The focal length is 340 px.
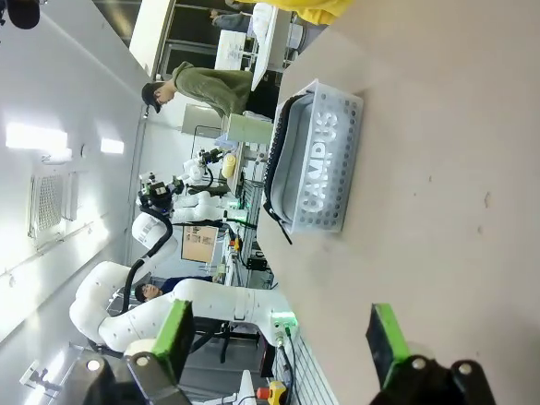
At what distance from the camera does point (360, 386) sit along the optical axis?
1.196 feet

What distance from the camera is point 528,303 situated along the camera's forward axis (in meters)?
0.17

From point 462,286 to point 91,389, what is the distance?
0.27m

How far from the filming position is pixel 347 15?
60.6 cm

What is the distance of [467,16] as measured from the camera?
0.23 meters

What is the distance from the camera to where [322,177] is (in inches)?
17.82

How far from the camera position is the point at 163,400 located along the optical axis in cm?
7.6

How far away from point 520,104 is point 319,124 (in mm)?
284

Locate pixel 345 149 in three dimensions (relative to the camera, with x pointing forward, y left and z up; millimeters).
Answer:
(459, -106, 73)

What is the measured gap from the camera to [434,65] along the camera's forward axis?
11.73 inches

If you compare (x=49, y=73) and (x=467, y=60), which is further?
(x=49, y=73)

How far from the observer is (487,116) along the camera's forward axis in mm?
219

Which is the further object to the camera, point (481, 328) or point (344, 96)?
point (344, 96)

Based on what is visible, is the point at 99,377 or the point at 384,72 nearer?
the point at 99,377

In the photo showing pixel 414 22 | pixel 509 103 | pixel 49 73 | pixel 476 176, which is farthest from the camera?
pixel 49 73

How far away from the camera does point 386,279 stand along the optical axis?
383 millimetres

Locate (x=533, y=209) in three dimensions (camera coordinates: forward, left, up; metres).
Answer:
(0.171, -0.171, -0.004)

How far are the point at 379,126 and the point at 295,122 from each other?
122 millimetres

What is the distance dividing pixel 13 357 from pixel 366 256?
149.29 inches

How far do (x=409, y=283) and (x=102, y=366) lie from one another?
0.33 m

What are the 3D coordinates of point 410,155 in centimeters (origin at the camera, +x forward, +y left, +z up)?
(35.5, -15.8, 5.3)

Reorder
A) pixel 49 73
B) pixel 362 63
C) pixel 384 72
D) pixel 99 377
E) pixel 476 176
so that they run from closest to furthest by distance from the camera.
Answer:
pixel 99 377
pixel 476 176
pixel 384 72
pixel 362 63
pixel 49 73

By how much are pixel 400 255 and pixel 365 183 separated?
0.14 meters
